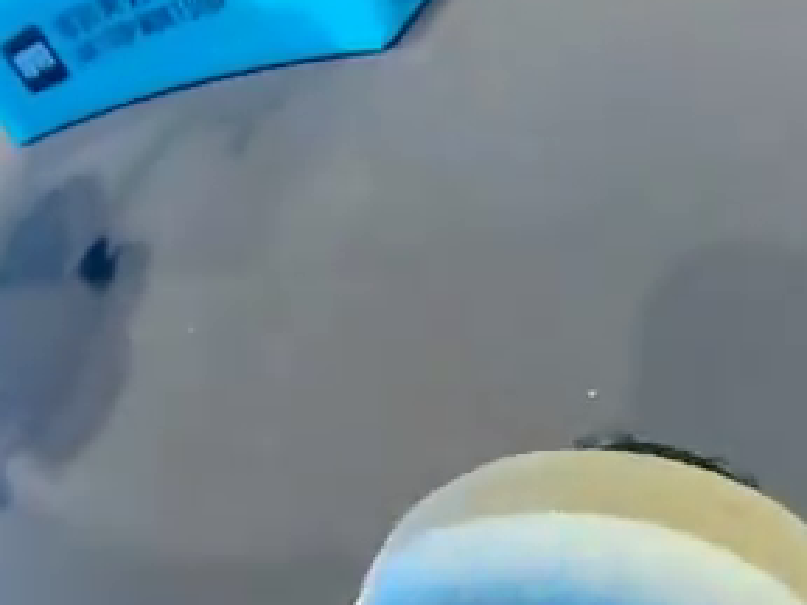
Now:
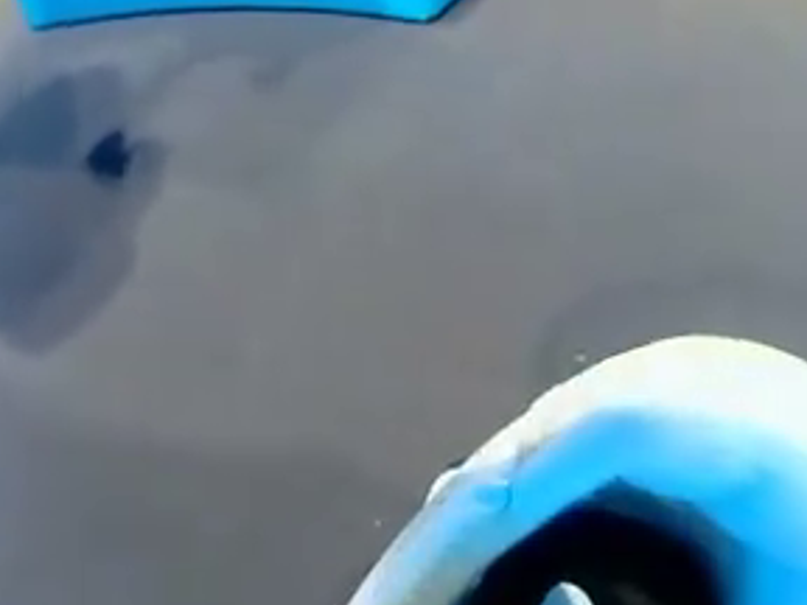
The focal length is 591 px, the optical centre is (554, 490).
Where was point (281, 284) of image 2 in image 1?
[275, 362]
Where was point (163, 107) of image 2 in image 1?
[141, 202]
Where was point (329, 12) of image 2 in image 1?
[291, 64]
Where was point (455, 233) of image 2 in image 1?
[446, 269]
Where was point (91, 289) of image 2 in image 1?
[101, 400]
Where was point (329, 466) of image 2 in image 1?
[345, 551]
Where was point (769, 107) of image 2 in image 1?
[774, 54]
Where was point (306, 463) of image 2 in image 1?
[322, 551]
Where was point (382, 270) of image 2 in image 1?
[374, 326]
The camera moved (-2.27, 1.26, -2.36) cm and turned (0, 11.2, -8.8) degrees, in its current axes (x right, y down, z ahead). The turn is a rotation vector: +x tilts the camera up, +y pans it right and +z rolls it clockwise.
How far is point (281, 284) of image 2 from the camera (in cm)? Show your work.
Match in image 1: (275, 362)
Lens distortion: too large to triangulate
Depth ≈ 17.8 cm
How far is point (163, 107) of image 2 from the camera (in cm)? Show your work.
Match in image 1: (141, 202)
Lens distortion: too large to triangulate
Depth ≈ 19.3 cm
